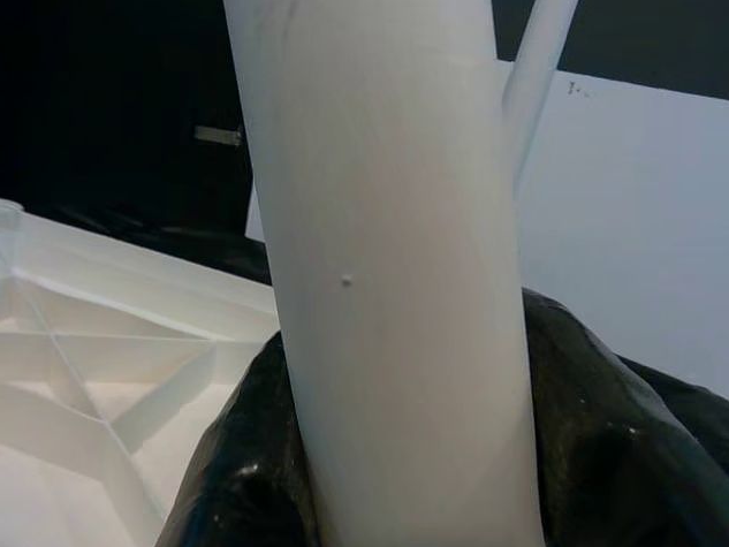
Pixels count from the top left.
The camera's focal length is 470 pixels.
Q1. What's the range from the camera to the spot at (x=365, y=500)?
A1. 6.2 centimetres.

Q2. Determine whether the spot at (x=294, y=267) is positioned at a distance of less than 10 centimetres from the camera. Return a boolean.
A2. True

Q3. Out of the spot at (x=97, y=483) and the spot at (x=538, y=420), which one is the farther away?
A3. The spot at (x=97, y=483).

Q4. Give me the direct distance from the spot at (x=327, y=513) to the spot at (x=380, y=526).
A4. 0.8 centimetres.

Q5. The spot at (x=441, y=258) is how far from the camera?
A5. 5.8 centimetres.

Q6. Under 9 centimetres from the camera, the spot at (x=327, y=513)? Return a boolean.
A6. True

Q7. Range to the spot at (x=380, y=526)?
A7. 6.3 centimetres.

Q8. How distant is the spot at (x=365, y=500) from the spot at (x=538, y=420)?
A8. 2.6 centimetres.

